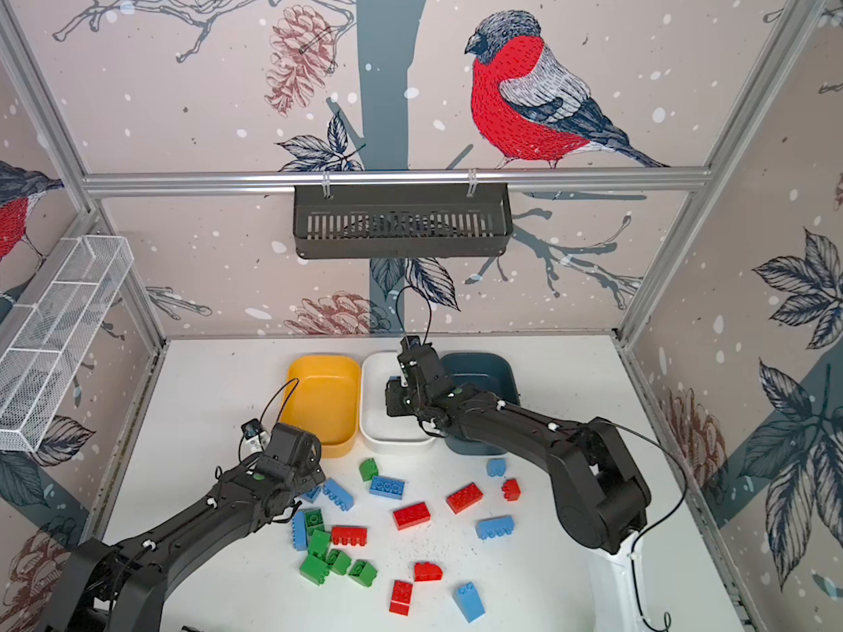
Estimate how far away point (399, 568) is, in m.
0.868
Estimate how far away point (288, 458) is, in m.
0.694
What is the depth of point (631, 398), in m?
1.113
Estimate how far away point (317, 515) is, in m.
0.891
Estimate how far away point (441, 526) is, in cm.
92.0
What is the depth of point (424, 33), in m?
0.801
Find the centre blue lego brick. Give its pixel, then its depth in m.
(381, 486), 0.949 m
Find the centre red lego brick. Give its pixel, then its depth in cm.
(510, 487), 94.0 cm
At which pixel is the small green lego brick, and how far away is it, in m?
(368, 468), 0.974 m
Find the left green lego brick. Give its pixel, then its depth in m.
(315, 570), 0.850 m
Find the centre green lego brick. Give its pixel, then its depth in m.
(319, 541), 0.877 m
